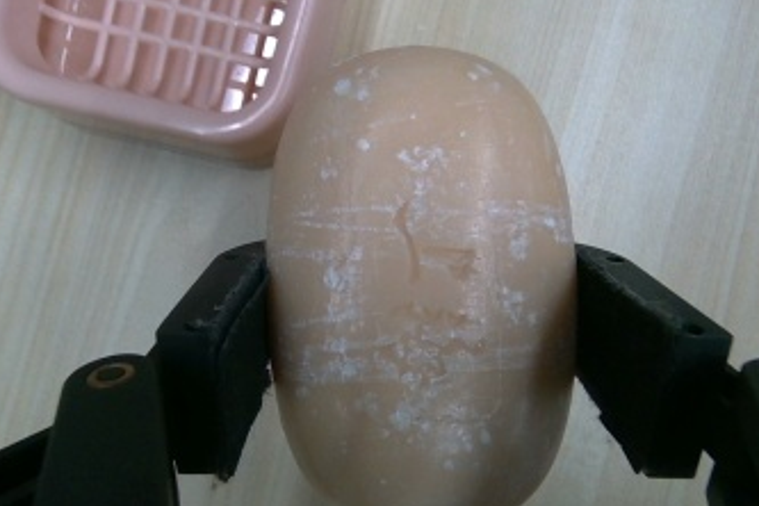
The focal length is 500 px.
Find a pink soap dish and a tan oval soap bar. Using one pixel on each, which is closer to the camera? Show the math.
Pink soap dish: at (169, 58), depth ≈ 12.2 cm
Tan oval soap bar: at (422, 249), depth ≈ 7.4 cm
Comparison: 7.4 < 12.2
Closer: tan oval soap bar
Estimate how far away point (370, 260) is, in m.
0.075
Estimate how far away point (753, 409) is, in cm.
6.1
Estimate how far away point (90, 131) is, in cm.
15.4
